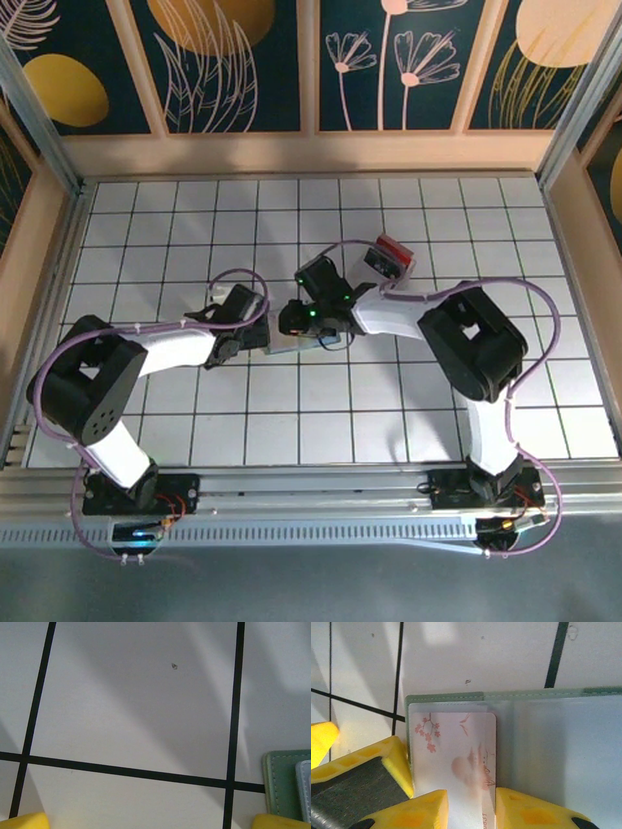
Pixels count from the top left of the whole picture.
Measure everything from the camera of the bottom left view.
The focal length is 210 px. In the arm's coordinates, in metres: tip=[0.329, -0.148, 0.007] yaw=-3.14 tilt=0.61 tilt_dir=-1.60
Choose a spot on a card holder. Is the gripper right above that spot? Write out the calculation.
Card holder: pixel (281, 778)
Going straight down, the gripper lands at: (150, 822)
Error right in the picture ≈ 0.061 m
Error up in the picture ≈ 0.020 m
Picture right, in the arm's axes = (cos(yaw), sin(yaw)) = (cos(-3.14), sin(-3.14)) = (-1.000, -0.002)
Picture up, in the arm's axes = (-sin(yaw), cos(yaw)) = (0.002, -1.000)
Move = error right · picture right + error up · picture up = 0.061 · (-1.000, -0.002) + 0.020 · (0.002, -1.000) = (-0.061, -0.020) m
Goal = tip + move = (0.329, -0.148) + (-0.061, -0.020) = (0.268, -0.168) m
Length of the move = √((-0.061)² + (-0.020)²) = 0.064 m
Lined up (within 0.02 m)? 0.064 ≥ 0.02, so no
